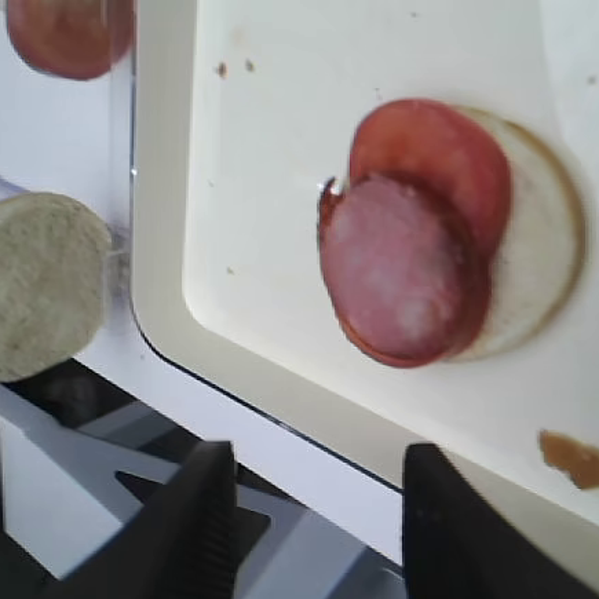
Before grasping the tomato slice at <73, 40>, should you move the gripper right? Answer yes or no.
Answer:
No
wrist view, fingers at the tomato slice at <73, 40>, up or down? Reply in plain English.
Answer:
In the picture, up.
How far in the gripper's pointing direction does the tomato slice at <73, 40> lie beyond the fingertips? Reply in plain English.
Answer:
Approximately 19.3 cm.
